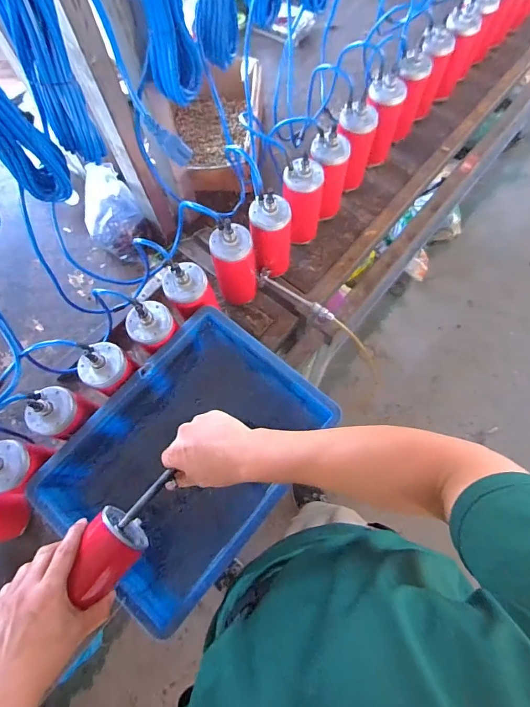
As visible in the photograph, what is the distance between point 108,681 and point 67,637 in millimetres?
1108

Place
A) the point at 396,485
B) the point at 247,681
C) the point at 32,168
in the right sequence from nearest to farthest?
1. the point at 247,681
2. the point at 396,485
3. the point at 32,168

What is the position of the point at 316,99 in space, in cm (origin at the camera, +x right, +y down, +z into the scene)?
(12.1, -59.8, 89.1)

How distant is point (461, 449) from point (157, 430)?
45.5 centimetres

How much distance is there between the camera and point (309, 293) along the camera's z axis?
80.1cm

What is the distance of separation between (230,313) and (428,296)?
1239mm

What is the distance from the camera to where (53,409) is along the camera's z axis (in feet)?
1.85

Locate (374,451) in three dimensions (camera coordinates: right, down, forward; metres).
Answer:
(0.116, 0.103, 0.399)

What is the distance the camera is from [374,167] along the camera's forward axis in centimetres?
91.7

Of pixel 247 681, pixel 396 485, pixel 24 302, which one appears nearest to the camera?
pixel 247 681

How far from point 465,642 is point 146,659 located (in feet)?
4.50

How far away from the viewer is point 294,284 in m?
0.82

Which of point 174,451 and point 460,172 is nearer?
point 174,451

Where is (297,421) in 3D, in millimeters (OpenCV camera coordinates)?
(56, 116, 650)

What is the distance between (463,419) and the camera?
1486 mm

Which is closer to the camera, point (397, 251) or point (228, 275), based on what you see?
point (228, 275)

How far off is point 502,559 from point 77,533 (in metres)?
0.46

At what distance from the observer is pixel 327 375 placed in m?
1.54

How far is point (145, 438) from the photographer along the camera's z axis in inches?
24.83

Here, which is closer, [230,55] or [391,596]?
[391,596]

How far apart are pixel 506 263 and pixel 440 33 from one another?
1.12 meters

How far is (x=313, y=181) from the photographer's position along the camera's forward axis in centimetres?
70.5

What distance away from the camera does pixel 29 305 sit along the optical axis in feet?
2.73
